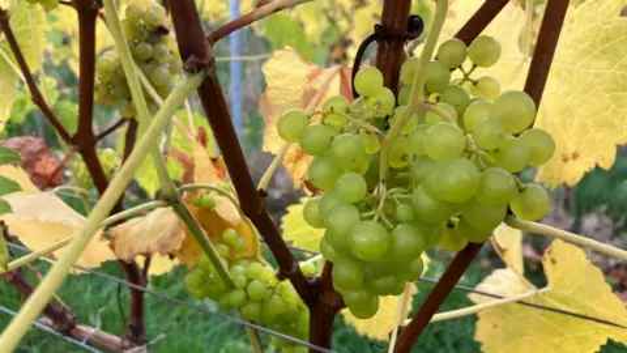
the bunch of green grapes seen at <421, 168> depth value: 14.9 inches
foreground pick, the vine stem seen at <486, 305> vs the green grape seen at <514, 110>: The green grape
range to the wilted leaf seen at <148, 234>: 20.6 inches
the grapevine leaf seen at <294, 94> camera distance: 21.0 inches
camera proximity the surface at <576, 102> vs the surface at <498, 144>: The surface at <498, 144>
the surface at <567, 266> depth: 21.4 inches
